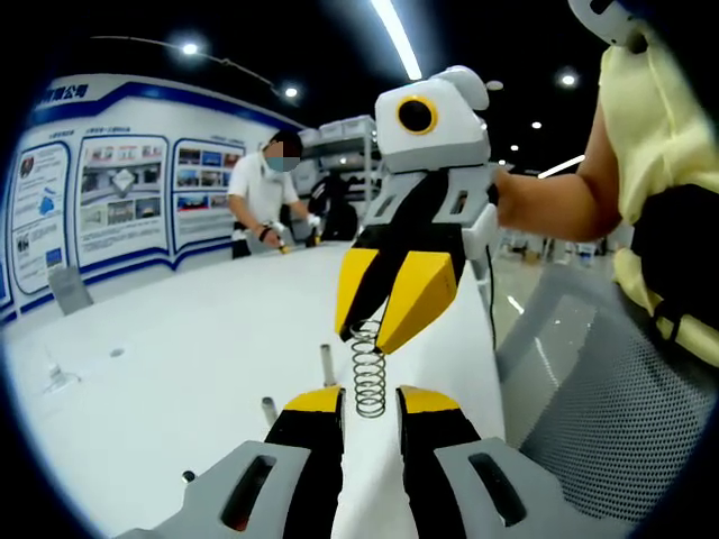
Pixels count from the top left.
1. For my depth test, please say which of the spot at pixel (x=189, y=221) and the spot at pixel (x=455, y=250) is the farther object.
spot at pixel (x=189, y=221)
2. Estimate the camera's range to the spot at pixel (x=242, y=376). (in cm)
26.9
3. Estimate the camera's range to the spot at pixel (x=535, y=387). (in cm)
22.1
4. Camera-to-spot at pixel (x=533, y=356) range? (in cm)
25.0
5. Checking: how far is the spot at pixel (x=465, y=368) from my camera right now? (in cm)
28.9
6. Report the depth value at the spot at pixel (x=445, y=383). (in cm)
26.4
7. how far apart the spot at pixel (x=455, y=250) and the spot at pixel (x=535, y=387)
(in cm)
26.0
